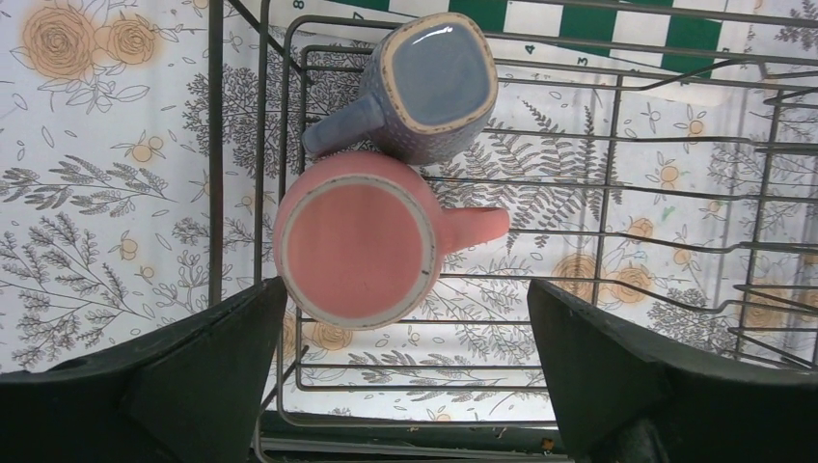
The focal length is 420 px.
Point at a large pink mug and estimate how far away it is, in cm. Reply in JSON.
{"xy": [365, 231], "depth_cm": 14.7}
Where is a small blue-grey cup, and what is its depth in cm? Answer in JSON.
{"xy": [422, 108], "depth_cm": 15.6}
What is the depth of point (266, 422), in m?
0.290
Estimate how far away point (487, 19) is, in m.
0.263
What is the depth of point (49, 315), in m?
0.265
